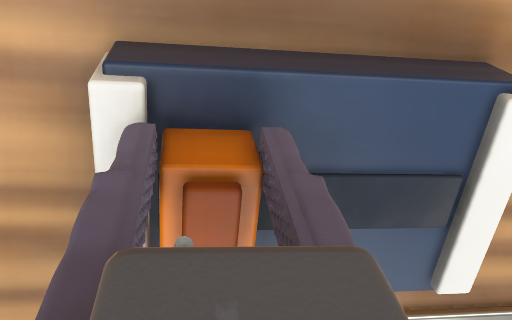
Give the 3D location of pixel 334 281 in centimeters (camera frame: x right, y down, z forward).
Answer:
(0.8, 1.3, 4.7)

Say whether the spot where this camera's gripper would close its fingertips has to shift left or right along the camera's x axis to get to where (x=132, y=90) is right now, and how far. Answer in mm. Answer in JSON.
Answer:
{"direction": "left", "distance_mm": 26}

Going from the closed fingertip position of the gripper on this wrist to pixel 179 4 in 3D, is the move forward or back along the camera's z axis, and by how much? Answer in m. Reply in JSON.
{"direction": "forward", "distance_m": 0.021}

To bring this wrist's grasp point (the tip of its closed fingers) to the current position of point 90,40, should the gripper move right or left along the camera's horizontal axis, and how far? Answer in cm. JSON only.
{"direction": "left", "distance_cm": 5.3}

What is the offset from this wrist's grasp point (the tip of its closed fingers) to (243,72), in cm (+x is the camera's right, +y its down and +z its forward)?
(1.3, -2.8, 0.3)

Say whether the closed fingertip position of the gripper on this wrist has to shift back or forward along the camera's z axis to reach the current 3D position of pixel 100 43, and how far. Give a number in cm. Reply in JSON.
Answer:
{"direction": "forward", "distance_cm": 2.4}

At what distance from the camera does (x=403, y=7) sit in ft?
0.666

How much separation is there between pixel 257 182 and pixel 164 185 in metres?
0.032

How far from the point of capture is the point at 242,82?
0.172 metres

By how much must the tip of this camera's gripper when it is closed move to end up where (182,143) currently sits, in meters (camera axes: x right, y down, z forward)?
(-0.009, -0.001, -0.004)

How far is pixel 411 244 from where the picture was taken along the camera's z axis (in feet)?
0.740

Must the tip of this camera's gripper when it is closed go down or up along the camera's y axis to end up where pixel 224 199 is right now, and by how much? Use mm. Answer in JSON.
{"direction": "down", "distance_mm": 19}

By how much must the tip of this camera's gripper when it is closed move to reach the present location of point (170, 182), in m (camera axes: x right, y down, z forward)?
(-0.011, 0.013, -0.017)

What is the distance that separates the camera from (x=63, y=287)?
0.085 metres

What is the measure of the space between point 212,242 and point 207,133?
4.3cm

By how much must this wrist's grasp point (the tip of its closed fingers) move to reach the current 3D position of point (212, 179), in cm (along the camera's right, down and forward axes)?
(0.3, 1.2, -1.5)

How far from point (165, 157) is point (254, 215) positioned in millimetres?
39

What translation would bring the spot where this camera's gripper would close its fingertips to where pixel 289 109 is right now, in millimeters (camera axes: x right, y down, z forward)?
(32, -15, 13)

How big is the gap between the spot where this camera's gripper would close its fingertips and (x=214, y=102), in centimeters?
1.8

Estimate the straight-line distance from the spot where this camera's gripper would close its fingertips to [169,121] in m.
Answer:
0.021
